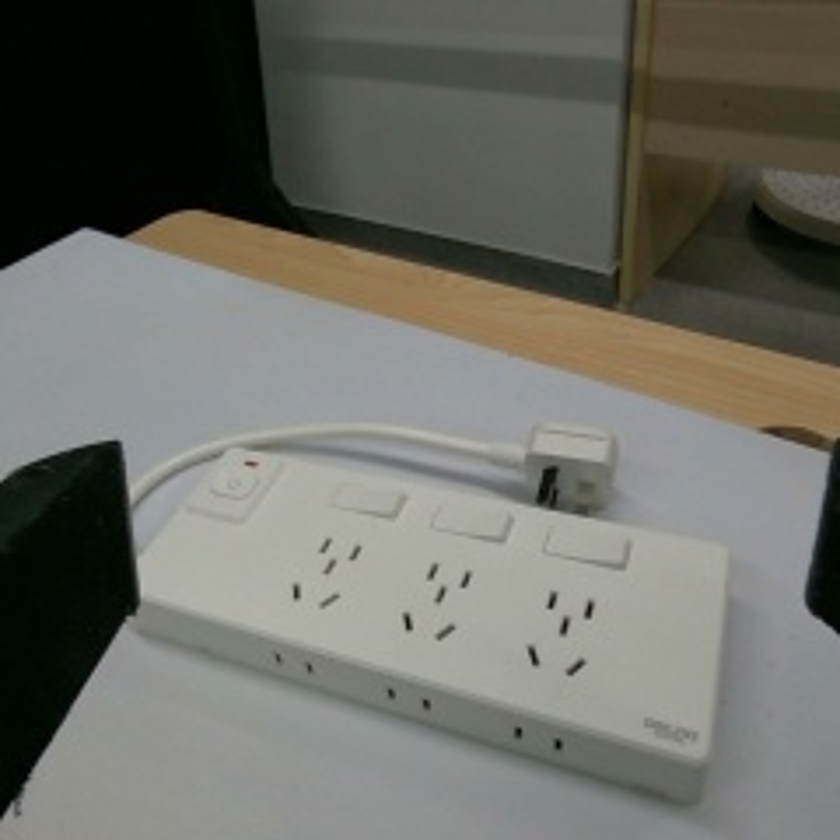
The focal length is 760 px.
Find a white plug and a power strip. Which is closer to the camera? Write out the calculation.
White plug: pixel (572, 449), depth ≈ 30.6 cm
Power strip: pixel (516, 621), depth ≈ 25.5 cm
Compare the depths: 25.5 < 30.6
Answer: power strip
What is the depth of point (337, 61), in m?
1.635
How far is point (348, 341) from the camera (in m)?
0.450
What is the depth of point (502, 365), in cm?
41.2
